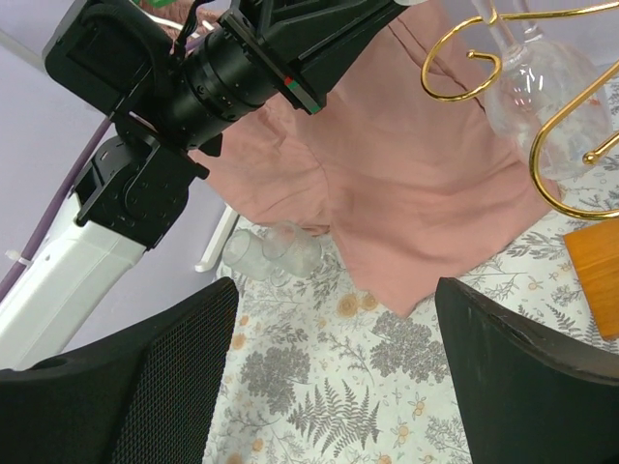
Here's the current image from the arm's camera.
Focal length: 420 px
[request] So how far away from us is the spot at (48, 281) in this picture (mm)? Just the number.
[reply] 316
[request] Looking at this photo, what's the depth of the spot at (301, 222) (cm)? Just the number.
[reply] 70.7
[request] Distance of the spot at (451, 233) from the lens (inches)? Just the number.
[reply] 20.8
